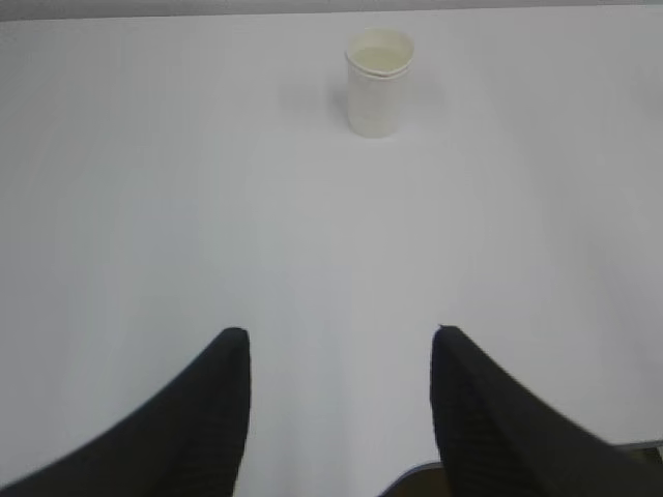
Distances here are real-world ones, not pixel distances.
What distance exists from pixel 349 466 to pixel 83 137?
0.412m

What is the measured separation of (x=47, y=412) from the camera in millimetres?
353

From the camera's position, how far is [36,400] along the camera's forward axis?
1.175ft

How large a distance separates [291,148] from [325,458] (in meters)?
0.302

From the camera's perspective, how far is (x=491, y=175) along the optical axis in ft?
1.648

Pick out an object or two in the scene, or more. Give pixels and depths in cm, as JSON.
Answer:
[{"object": "paper cup", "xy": [378, 81], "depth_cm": 47.0}]

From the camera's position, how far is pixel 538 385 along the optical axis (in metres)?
0.371

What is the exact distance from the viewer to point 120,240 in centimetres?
44.5

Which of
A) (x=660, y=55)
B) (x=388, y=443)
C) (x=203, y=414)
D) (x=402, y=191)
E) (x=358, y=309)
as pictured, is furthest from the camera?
(x=660, y=55)

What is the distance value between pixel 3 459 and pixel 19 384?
5.1 cm

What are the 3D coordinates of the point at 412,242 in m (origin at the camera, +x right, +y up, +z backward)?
(0.072, -0.010, -0.450)

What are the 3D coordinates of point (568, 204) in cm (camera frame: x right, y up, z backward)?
(22.2, 2.6, -48.1)

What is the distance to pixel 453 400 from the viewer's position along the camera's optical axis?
9.9cm

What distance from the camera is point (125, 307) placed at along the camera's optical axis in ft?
1.329

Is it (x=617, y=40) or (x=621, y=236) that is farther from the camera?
(x=617, y=40)

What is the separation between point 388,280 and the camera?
42.5 cm

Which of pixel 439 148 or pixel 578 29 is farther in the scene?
pixel 578 29

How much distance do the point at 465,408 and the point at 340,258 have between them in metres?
0.346
